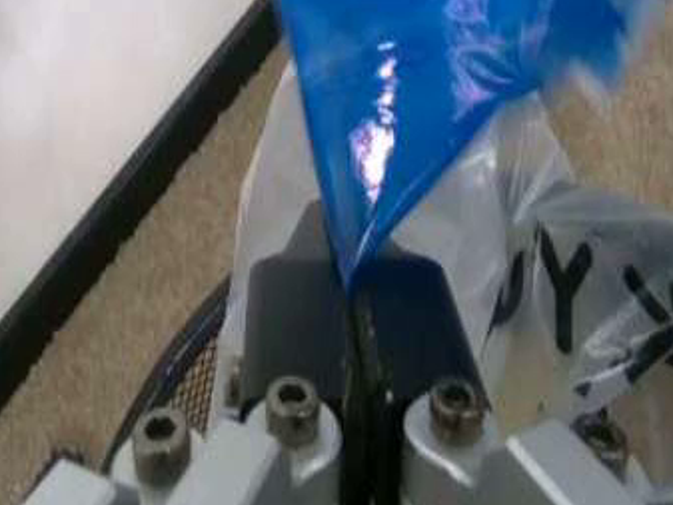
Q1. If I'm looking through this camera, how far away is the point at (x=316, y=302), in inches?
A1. about 4.4 inches

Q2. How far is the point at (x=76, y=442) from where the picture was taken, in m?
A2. about 0.485 meters

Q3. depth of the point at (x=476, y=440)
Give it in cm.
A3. about 9.1 centimeters

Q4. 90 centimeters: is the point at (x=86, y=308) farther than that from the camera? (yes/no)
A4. no

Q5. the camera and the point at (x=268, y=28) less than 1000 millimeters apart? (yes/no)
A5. yes

